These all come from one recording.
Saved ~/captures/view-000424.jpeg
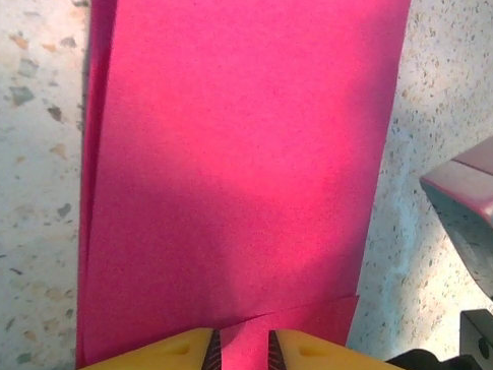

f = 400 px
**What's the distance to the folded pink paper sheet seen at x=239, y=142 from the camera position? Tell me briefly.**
It's about 9.3 centimeters away.

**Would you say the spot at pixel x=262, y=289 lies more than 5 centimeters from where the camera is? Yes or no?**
Yes.

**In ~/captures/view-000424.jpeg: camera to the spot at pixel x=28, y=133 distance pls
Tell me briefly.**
The spot at pixel x=28, y=133 sits about 6.3 centimeters away.

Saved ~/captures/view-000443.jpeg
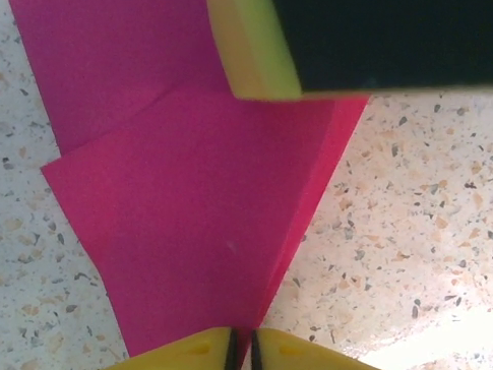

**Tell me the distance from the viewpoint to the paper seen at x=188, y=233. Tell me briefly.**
Its depth is about 10.3 centimeters.

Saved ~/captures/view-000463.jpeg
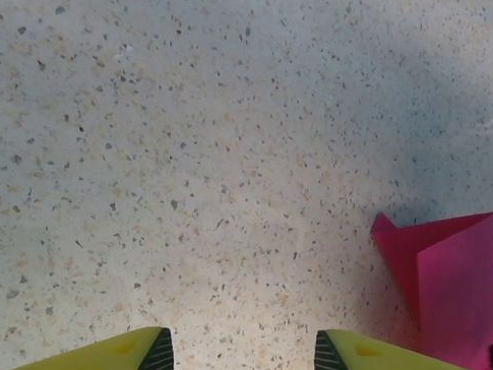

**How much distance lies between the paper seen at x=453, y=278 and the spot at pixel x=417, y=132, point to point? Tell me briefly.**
They're about 10.9 centimeters apart.

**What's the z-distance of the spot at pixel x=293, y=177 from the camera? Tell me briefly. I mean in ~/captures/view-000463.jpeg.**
Roughly 22.1 centimeters from the viewpoint.

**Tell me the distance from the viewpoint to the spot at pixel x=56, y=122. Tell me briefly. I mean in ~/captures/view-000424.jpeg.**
The camera is 6.6 centimeters from the spot at pixel x=56, y=122.

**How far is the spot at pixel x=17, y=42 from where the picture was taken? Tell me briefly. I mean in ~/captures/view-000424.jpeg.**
About 6.1 centimeters from the camera.

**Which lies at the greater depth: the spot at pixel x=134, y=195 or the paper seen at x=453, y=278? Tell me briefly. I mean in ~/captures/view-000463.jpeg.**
It would be the paper seen at x=453, y=278.

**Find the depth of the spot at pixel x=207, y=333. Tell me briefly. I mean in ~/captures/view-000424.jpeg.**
Close to 8.3 centimeters.

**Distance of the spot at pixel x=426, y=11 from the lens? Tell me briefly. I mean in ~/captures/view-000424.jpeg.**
Looks like 15.7 centimeters.

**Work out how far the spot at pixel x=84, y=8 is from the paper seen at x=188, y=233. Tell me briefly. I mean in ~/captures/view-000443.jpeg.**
Best guess: 6.6 centimeters.

